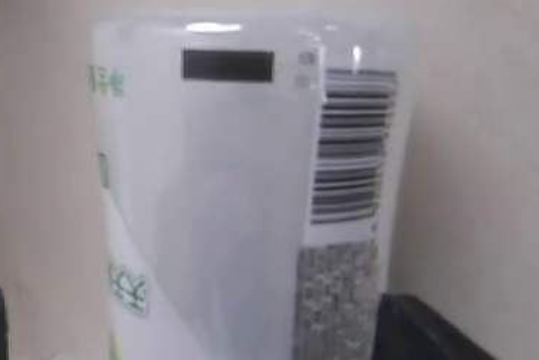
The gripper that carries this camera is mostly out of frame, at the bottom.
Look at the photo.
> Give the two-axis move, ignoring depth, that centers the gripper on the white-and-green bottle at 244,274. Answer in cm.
Right 0.7 centimetres; up 1.0 centimetres.
